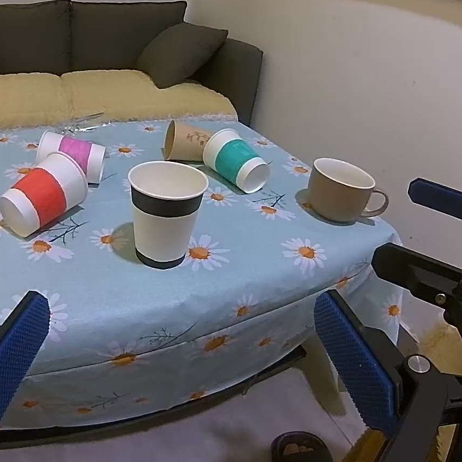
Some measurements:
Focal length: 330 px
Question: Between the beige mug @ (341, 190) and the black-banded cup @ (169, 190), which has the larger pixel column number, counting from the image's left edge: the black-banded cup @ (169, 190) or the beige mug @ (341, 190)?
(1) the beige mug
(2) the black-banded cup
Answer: (1) the beige mug

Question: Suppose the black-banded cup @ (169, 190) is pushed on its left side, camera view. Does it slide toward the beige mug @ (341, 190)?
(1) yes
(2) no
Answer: (1) yes

